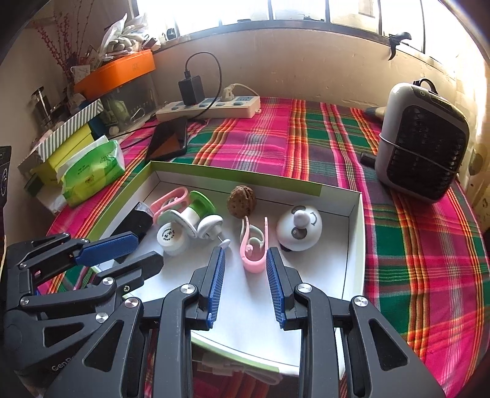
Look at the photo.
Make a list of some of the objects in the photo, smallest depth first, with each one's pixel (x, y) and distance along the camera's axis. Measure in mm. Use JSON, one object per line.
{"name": "white and green tray", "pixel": [246, 330], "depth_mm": 116}
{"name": "pink plastic clip", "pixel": [253, 262], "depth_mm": 135}
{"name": "white plastic suction hook", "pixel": [209, 227], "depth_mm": 156}
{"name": "white round bottle cap", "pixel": [171, 236], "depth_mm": 156}
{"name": "pink plastic clip", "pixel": [178, 199], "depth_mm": 186}
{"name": "green tissue pack", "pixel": [101, 166], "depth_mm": 237}
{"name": "black smartphone", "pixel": [169, 140], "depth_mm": 302}
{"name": "white power strip", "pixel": [244, 107], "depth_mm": 328}
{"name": "black power adapter", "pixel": [191, 89], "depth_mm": 347}

